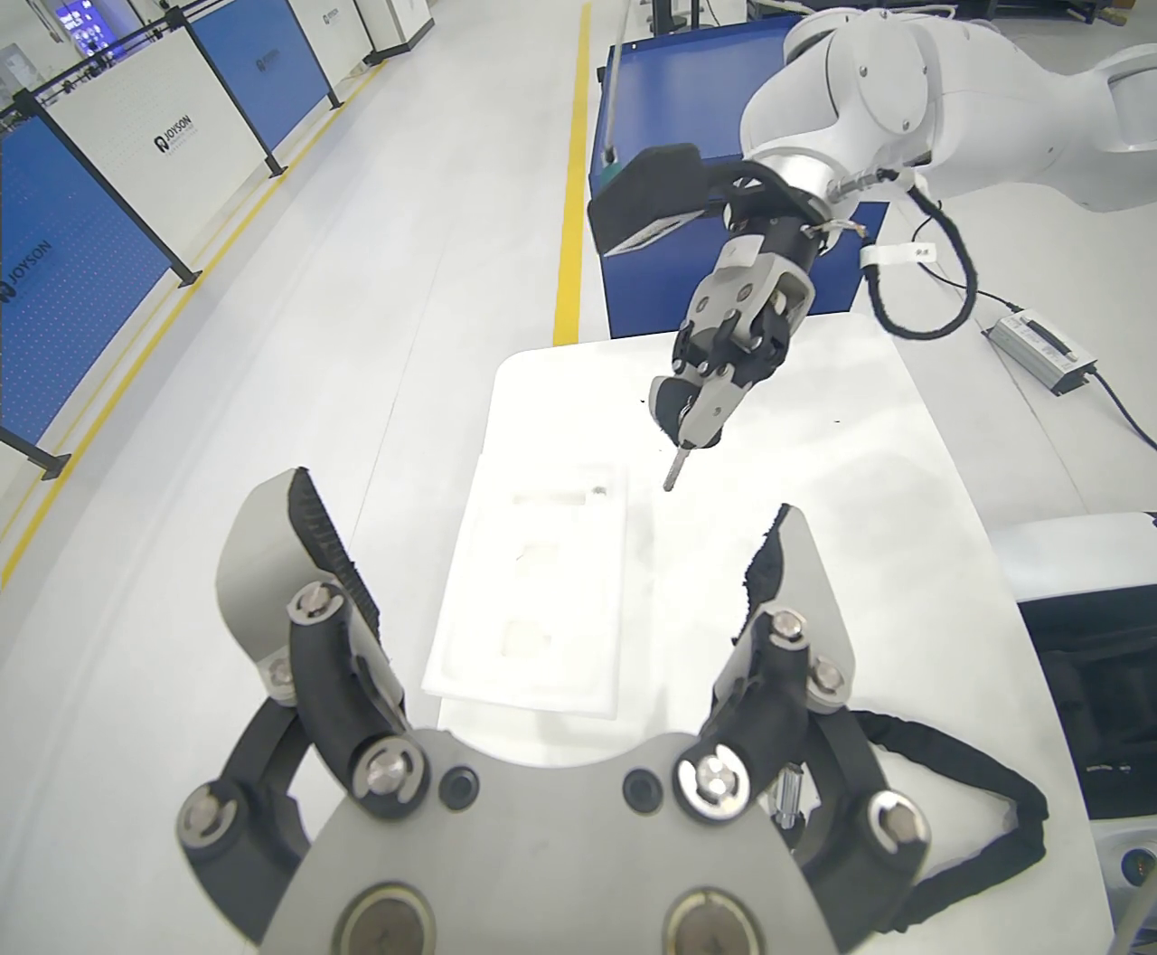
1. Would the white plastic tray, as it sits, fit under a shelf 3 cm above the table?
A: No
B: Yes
A
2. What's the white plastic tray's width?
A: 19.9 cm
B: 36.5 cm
A
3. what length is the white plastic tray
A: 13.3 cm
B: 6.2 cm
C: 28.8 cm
C
